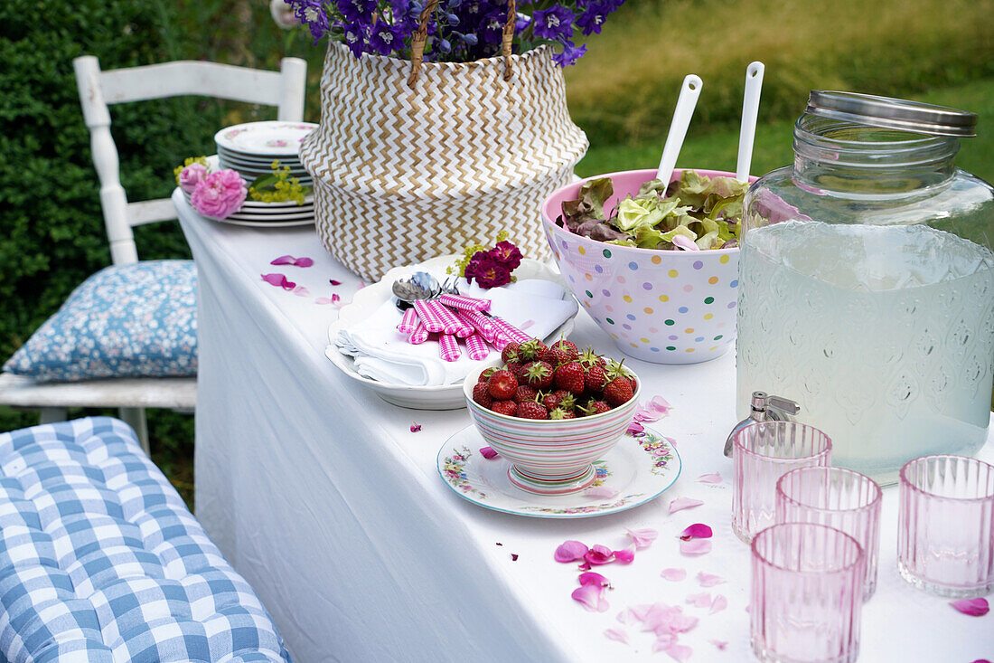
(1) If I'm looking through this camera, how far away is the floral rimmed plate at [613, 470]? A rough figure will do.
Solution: Approximately 1.3 meters.
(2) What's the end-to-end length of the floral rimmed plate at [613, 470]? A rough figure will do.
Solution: Approximately 0.2 meters.
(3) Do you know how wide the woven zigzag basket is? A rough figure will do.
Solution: Approximately 0.3 meters.
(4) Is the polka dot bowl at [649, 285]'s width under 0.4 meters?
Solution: Yep.
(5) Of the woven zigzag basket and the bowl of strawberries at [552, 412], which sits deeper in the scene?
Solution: The woven zigzag basket.
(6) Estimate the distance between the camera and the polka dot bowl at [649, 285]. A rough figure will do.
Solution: Approximately 1.4 meters.
